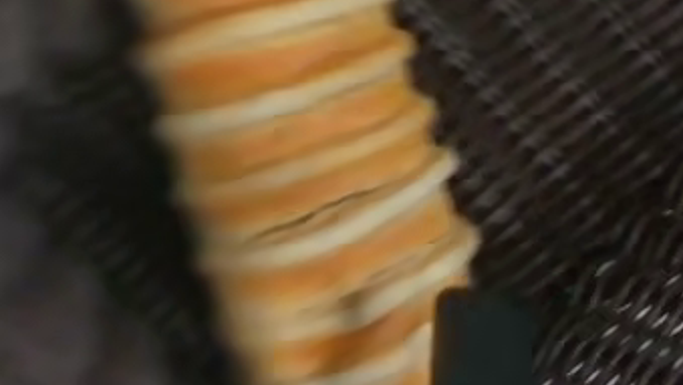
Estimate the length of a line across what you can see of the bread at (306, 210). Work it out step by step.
Physical size ≈ 6.5 cm
Edge pixels: (198, 247), (454, 161)
Size in the image = √((454 − 198)² + (247 − 161)²) = 270 px
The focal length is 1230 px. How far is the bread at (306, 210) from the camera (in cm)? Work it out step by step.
Depth = focal length × physical size ÷ size in the image = 1230 × 6.5 ÷ 270 = 29.6 cm
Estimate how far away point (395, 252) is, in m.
0.277
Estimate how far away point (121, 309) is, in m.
0.323
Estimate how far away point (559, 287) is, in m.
0.346
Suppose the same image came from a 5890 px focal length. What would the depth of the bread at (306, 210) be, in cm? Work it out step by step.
Depth = focal length × physical size ÷ size in the image = 5890 × 6.5 ÷ 270 = 141.8 cm
